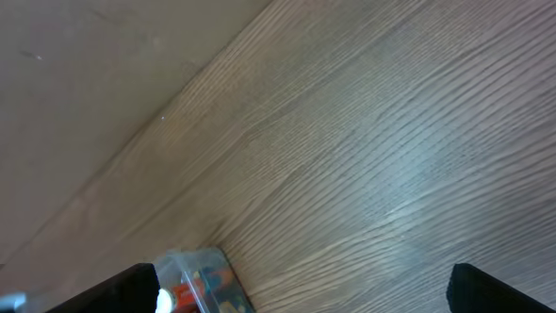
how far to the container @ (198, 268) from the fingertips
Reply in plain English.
Close to 42.0 centimeters.
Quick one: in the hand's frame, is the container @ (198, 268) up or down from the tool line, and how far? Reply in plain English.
You'd move 26.2 centimeters down.
